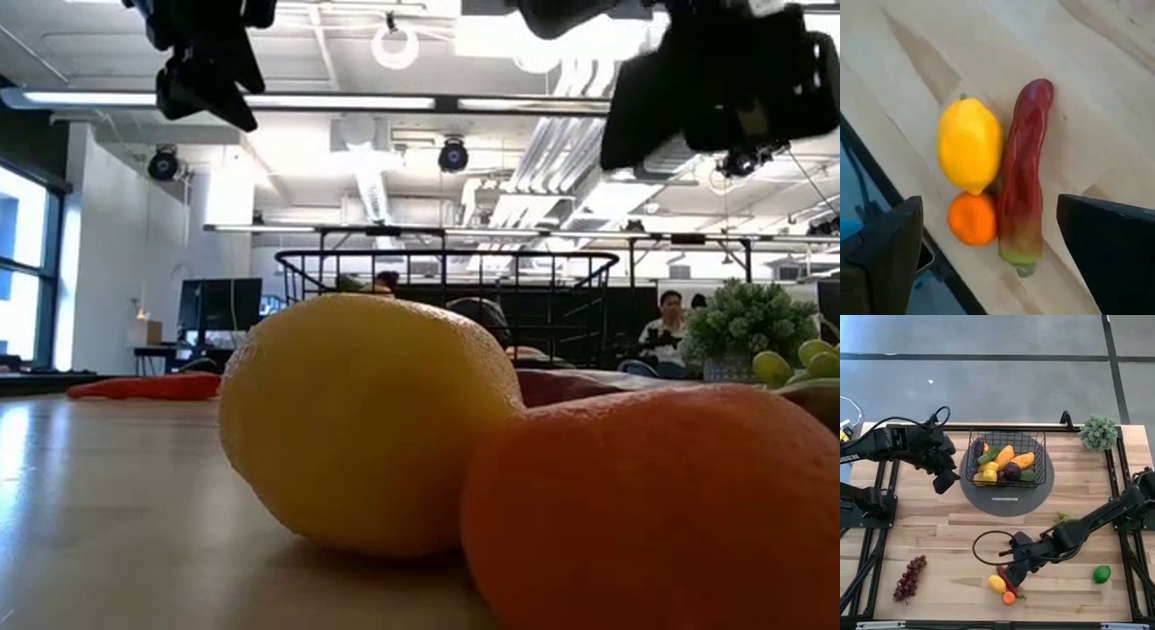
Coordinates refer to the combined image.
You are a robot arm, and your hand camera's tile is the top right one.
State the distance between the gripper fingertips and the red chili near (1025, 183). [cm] roughly 7.6cm
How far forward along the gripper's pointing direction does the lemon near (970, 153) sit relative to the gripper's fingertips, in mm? roughly 78mm
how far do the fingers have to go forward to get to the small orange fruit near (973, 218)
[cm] roughly 8.3cm
